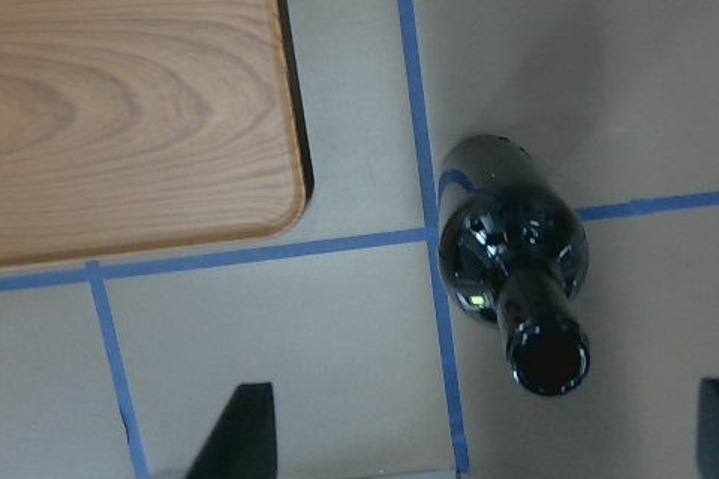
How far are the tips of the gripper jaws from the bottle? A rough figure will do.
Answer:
0.15 m
